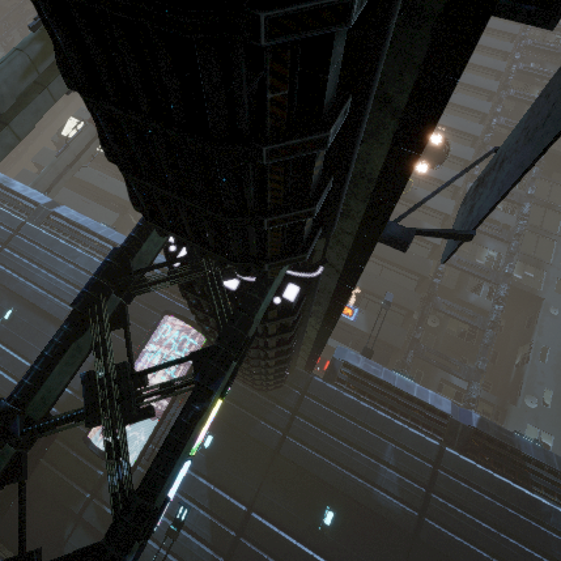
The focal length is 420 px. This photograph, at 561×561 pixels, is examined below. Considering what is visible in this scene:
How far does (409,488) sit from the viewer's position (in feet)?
61.6

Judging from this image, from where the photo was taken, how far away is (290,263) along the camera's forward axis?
21.1 ft

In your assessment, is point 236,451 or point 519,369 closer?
point 236,451

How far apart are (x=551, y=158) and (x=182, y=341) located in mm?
39750

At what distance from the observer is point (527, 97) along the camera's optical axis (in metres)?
41.3

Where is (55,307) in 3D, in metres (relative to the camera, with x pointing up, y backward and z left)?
(-1.38, -20.91, 11.68)

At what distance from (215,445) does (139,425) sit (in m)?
3.56

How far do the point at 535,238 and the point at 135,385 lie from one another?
127 ft

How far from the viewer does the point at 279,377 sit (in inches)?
656

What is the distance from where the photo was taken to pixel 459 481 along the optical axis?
19.0 m

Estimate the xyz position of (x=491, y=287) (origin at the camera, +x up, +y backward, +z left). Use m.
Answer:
(-0.24, -35.92, -16.73)

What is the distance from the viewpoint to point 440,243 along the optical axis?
3370 centimetres

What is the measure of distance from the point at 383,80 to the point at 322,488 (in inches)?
697

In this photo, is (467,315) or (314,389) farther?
(467,315)

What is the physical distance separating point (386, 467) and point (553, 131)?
16549 mm

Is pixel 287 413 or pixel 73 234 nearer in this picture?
pixel 287 413

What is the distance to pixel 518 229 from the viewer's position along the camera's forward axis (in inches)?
1388

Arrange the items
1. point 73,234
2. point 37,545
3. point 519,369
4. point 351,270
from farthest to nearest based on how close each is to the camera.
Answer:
point 519,369 > point 73,234 > point 37,545 > point 351,270

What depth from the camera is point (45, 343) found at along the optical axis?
20475 mm

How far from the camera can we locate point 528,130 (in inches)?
269

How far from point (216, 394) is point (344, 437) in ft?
43.6

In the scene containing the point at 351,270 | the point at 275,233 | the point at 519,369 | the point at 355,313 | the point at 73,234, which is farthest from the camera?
the point at 519,369

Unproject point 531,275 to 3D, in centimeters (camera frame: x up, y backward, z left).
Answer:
(72, -3627, -2006)
